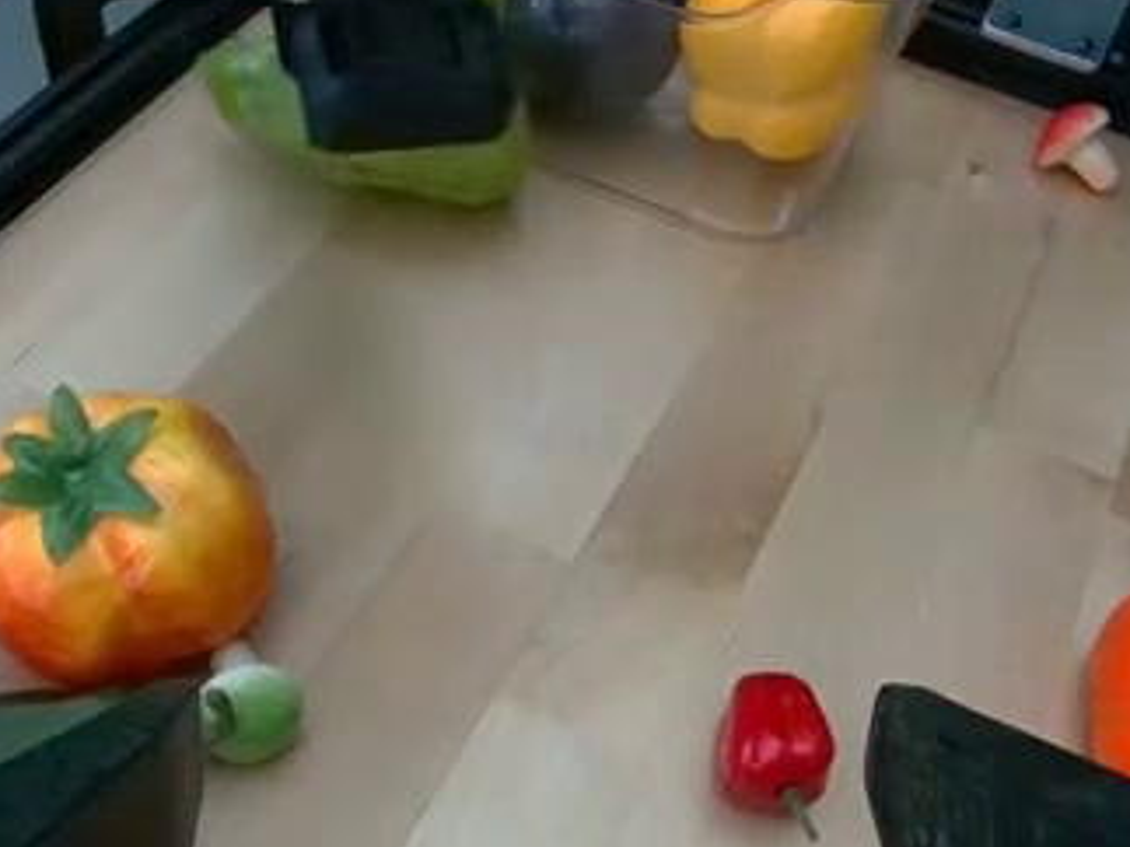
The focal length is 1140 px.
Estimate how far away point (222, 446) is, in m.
0.294
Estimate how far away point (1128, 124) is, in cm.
46.8
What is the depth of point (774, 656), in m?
0.327
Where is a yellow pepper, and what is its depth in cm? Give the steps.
Location: (778, 50)
Endpoints: (690, 11), (876, 59)
Apparent span = sqrt((876 - 690)^2 + (59 - 11)^2) = 192 px
Real span: about 6.9 cm
Distance from the camera = focal length * real span / apparent span = 1140 * 6.9 / 192 = 41.0 cm
